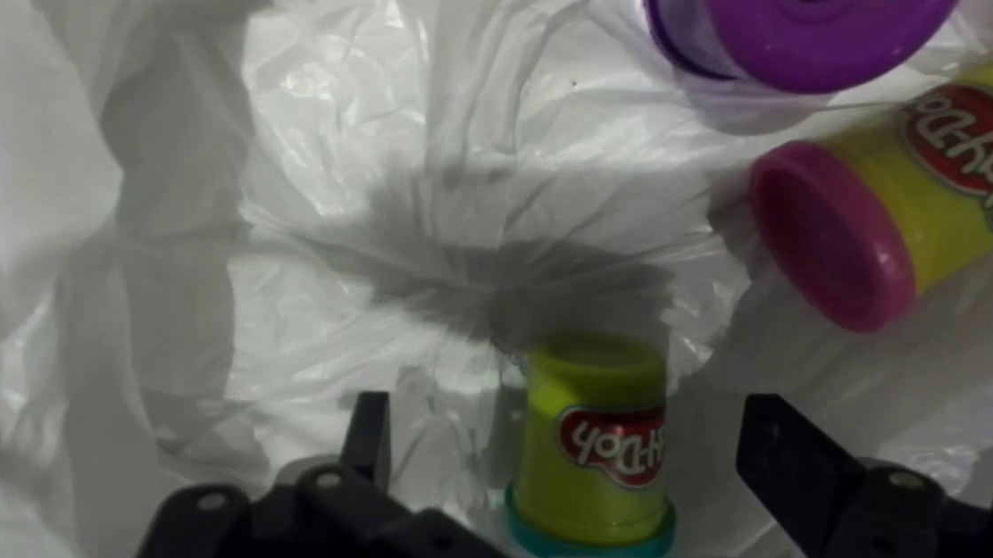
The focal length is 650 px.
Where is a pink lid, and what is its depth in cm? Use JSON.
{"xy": [837, 238], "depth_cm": 15.6}
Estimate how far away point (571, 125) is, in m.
0.176
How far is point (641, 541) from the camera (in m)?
0.177
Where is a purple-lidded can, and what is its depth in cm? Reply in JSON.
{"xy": [835, 36], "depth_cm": 11.6}
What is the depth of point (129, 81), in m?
0.173
